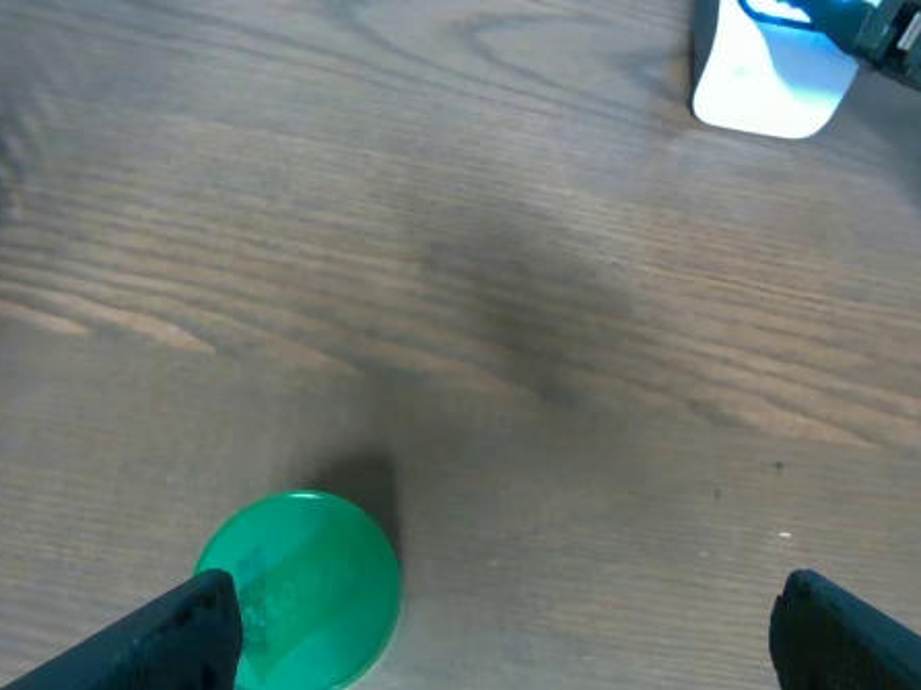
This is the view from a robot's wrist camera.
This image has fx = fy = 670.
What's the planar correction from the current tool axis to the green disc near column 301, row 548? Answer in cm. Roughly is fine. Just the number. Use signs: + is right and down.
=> [-6, 7]
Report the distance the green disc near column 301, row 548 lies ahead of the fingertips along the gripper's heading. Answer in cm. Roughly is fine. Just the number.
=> 9
